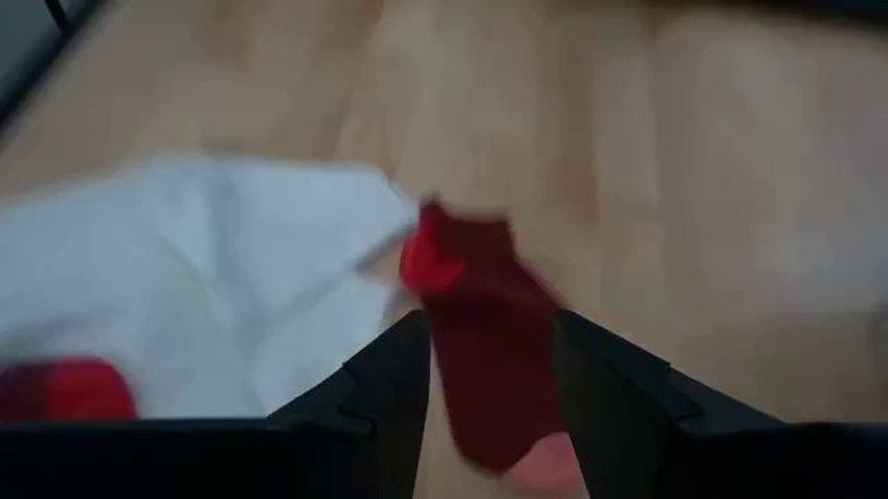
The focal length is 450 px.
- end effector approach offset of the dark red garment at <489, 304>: 0.115 m
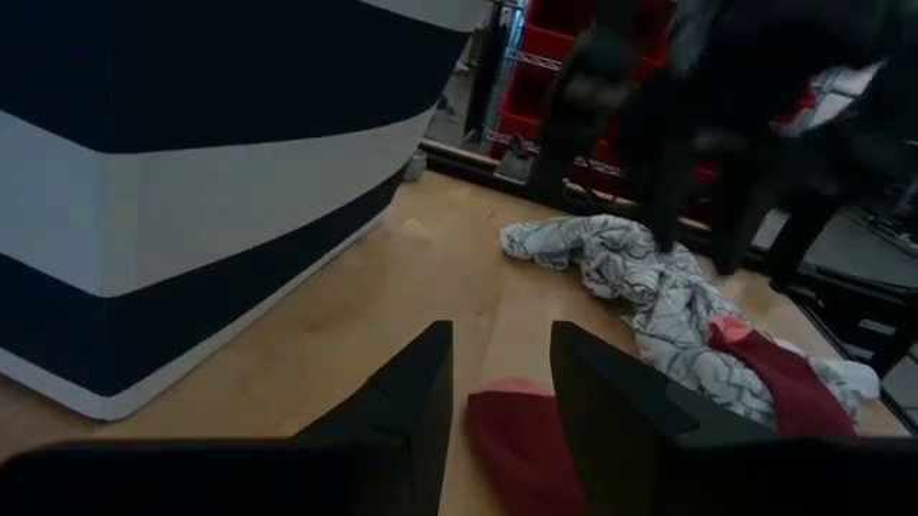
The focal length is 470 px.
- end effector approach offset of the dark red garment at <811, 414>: 0.165 m
